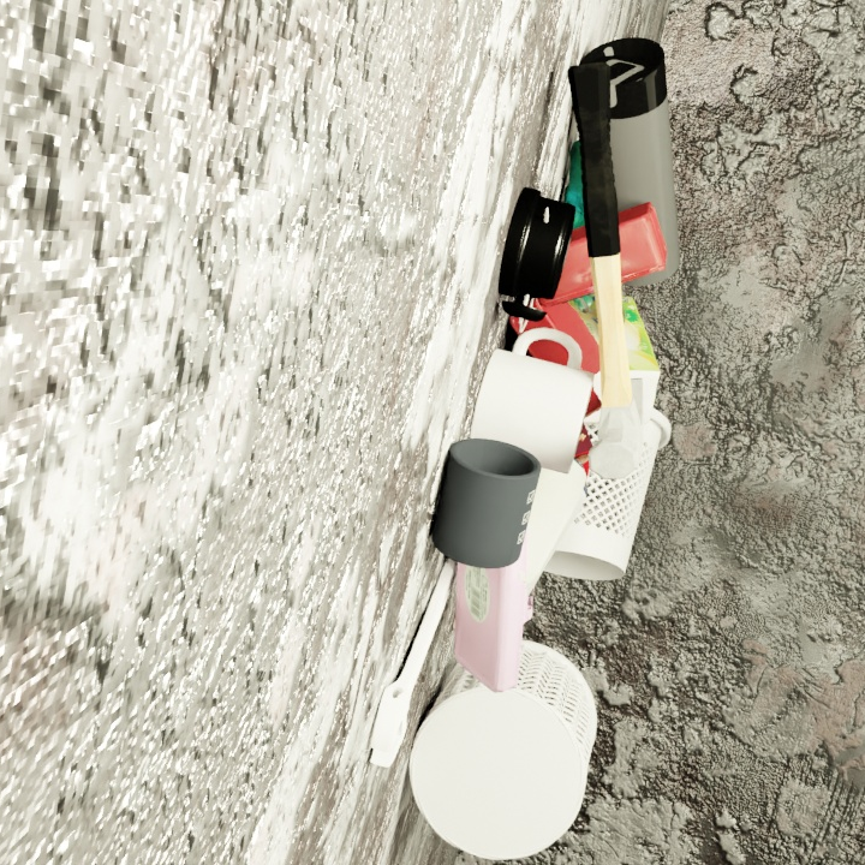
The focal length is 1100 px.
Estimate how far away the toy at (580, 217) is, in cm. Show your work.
Opposite edges: (571, 145), (583, 295)
Actual span ≈ 16.8 cm
Span in the image = √((583 − 571)² + (295 − 145)²) = 150 px
Distance = focal length × actual span ÷ span in the image = 1100 × 16.8 ÷ 150 = 123.2 cm
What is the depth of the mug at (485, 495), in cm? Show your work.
Opposite edges: (498, 441), (469, 565)
Actual span ≈ 10.0 cm
Span in the image = √((498 − 469)² + (565 − 441)²) = 127 px
Distance = focal length × actual span ÷ span in the image = 1100 × 10.0 ÷ 127 = 86.6 cm
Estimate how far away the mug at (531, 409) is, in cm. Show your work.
Opposite edges: (554, 330), (521, 449)
Actual span ≈ 10.9 cm
Span in the image = √((554 − 521)² + (449 − 330)²) = 123 px
Distance = focal length × actual span ÷ span in the image = 1100 × 10.9 ÷ 123 = 97.5 cm
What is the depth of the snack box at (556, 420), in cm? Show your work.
Opposite edges: (552, 362), (553, 471)
Actual span ≈ 12.5 cm
Span in the image = √((553 − 552)² + (471 − 362)²) = 109 px
Distance = focal length × actual span ÷ span in the image = 1100 × 12.5 ÷ 109 = 126.1 cm
